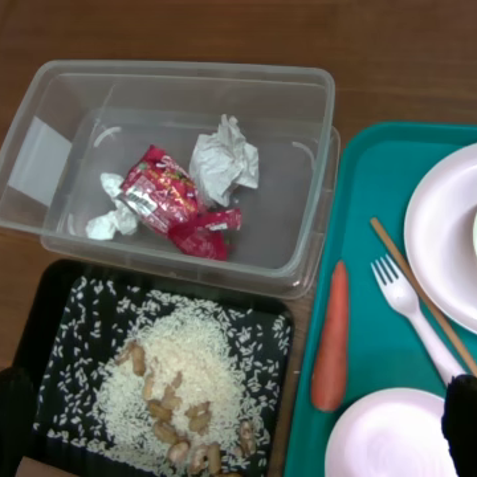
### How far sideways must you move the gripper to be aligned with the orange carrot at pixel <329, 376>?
Looks like 7.4 centimetres to the right.

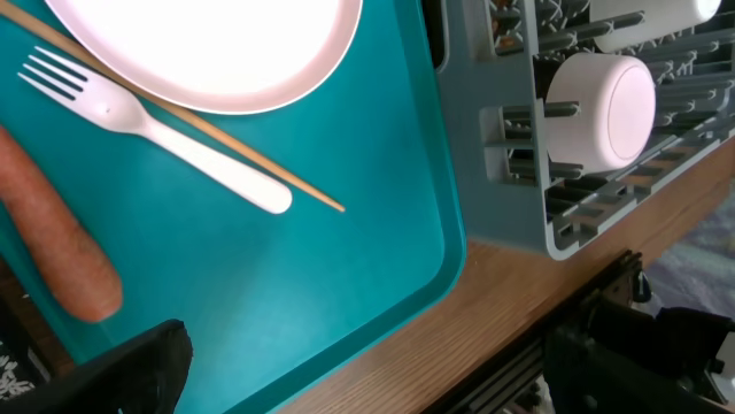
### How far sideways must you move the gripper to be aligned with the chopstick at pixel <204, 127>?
Looks like 10.3 centimetres to the left.

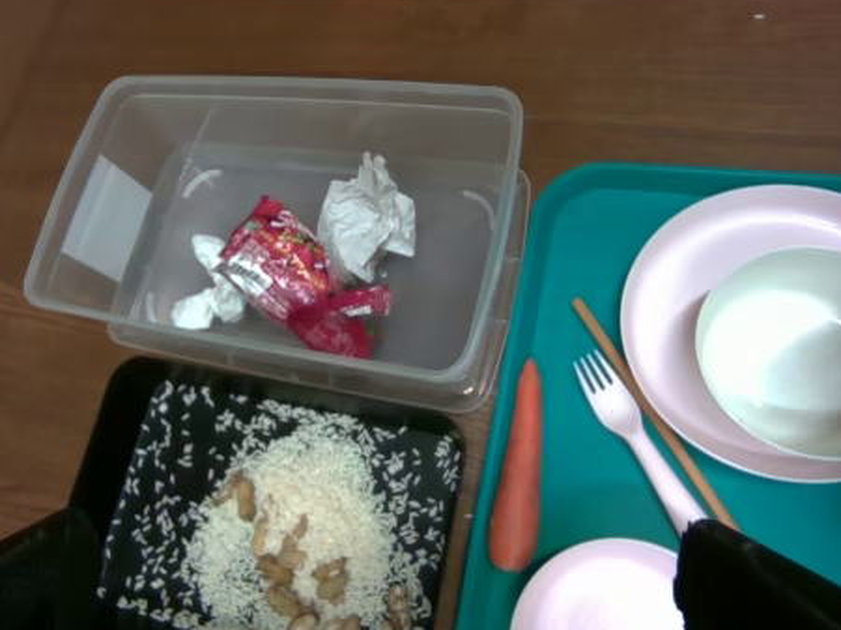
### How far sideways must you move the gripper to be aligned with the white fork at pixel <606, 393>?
Looks like 13.7 centimetres to the right.

